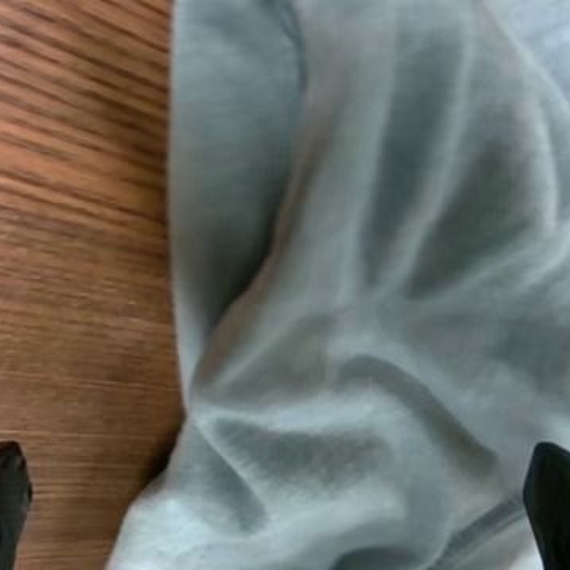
the cloth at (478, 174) lateral side relative to the gripper - Right
measured depth of the cloth - 12.3 cm
gripper-frame vertical shift to the cloth - 4.2 cm up
